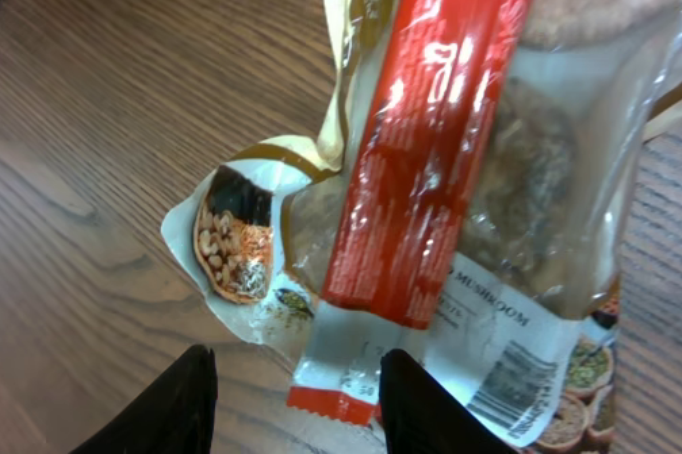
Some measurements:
How far is the glossy red wrapper strip at (463, 6) in front of your fingers, counting only the direction they point? No need to be exact. Spell it out.
=> Four centimetres.
Left/right offset of the packet at (517, 343) with respect to the end effector? No need to be exact. Spell it out.
=> Right by five centimetres.
alignment move for the glossy red wrapper strip at (463, 6)? No need to be exact. Spell it out.
=> Right by four centimetres, up by seven centimetres.
How far from the camera would you say the packet at (517, 343) is? No need to be exact. Spell it out.
=> Ten centimetres.
